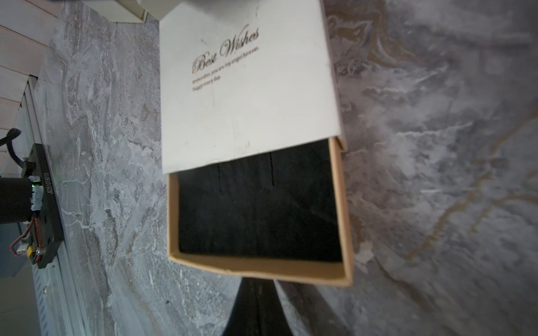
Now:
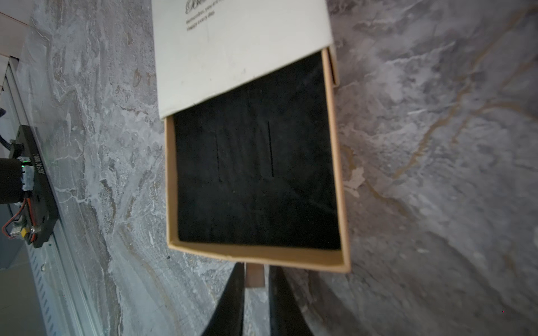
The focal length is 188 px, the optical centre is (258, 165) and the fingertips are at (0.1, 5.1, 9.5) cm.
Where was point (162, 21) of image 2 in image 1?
[169, 75]
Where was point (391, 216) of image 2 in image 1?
[403, 301]
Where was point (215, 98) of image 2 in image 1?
[218, 163]
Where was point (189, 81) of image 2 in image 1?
[193, 141]
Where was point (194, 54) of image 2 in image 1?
[199, 115]
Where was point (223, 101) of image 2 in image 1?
[226, 164]
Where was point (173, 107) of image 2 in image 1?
[176, 166]
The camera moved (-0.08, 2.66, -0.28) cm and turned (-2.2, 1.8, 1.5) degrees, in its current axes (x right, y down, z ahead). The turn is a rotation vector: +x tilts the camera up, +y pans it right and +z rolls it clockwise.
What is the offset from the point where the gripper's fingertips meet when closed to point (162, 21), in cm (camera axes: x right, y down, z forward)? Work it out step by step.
Same point in image 1: (169, 75)
Lens distortion: small
Corrected for the turn = (169, 75) rotated by (2.2, -1.8, -1.5) degrees = (157, 67)
Parallax in y = 67 − 21 = 46 px
Pixels from centre = 67 − 165 = -98 px
Depth = (focal length × move down − pixels from centre × move ahead) ÷ parallax = (188 × 2.66 − (-98) × (-0.28)) ÷ 46 = (500.08 − 27.44) ÷ 46 = 472.64 ÷ 46 = 10.3 cm
Right of the camera ≈ -5.2 cm
Down from the camera ≈ -7.4 cm
Offset = (right, down, depth) − fingertips = (-5.2, -7.4, 10.3) − (0.1, 5.1, 9.5) = (-5.3, -12.5, 0.8) cm
Between the fingers? no
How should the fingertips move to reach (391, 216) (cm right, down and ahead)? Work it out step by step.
Same point in image 1: (403, 301)
Lens distortion: small
Corrected for the turn = (403, 301) rotated by (2.2, -1.8, -1.5) degrees = (393, 284)
Parallax in y = 284 − 216 = 68 px
Pixels from centre = 284 − 165 = 119 px
Depth = (focal length × move down − pixels from centre × move ahead) ÷ parallax = (188 × 2.66 − 119 × (-0.28)) ÷ 68 = (500.08 − (-33.32)) ÷ 68 = 533.4 ÷ 68 = 7.8 cm
Right of the camera = (x − centre x) × depth ÷ focal length = (391 − 258) × 7.8 ÷ 188 = 5.5 cm
Down from the camera = (y − centre y) × depth ÷ focal length = (216 − 165) × 7.8 ÷ 188 = 2.1 cm
Offset = (right, down, depth) − fingertips = (5.5, 2.1, 7.8) − (0.1, 5.1, 9.5) = (5.4, -3.0, -1.7) cm
Between the fingers? no
